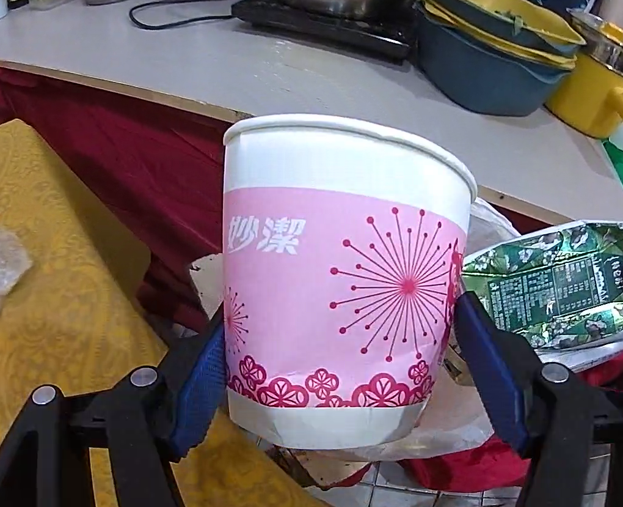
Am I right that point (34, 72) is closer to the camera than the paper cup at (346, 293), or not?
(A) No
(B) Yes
A
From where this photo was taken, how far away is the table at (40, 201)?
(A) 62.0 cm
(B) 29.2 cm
B
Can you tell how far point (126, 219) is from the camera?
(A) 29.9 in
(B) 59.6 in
A
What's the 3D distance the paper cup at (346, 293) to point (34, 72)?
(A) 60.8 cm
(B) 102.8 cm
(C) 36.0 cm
A
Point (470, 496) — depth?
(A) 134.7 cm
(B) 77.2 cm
B
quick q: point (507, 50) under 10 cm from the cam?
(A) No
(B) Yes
A
